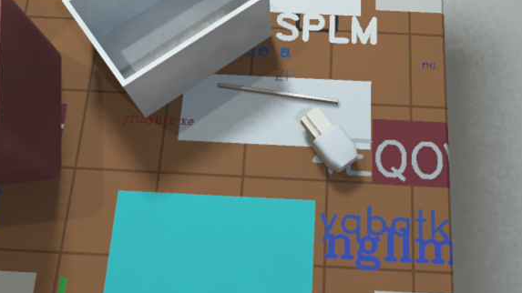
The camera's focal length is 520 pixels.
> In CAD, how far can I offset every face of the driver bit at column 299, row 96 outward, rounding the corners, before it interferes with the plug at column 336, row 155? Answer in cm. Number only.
0.8
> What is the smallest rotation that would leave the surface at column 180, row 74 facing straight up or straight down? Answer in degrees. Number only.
90
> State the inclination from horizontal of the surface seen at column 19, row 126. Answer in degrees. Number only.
90
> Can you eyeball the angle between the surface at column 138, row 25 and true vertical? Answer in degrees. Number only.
90
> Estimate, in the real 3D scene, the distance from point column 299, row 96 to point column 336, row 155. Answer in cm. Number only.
4.5
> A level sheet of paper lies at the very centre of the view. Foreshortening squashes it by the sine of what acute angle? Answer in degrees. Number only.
72
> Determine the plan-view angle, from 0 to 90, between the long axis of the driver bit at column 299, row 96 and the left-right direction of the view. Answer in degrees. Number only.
9
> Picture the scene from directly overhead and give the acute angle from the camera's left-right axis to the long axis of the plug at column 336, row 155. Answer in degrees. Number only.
55
